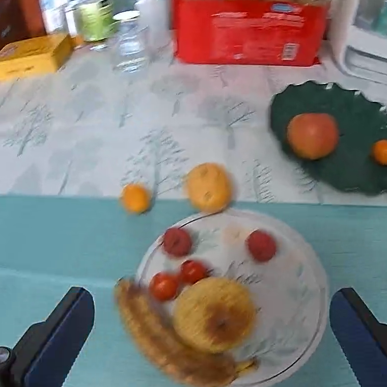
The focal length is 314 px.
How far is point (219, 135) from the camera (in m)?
0.43
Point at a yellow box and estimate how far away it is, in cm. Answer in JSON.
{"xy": [29, 57], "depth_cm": 51.2}
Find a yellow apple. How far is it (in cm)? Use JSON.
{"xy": [214, 314], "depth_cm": 24.3}
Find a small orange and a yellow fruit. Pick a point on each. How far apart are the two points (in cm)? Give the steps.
Small orange: pixel (135, 198), depth ≈ 34.3 cm
Yellow fruit: pixel (206, 187), depth ≈ 32.9 cm
Difference across the image ≈ 8.1 cm
Depth difference = 34.3 − 32.9 = 1.4 cm
Straight-line distance = √(difference across the image² + depth difference²) = √(8.1² + 1.4²) = 8.2 cm
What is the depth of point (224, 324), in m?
0.24
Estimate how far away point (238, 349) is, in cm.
27.5
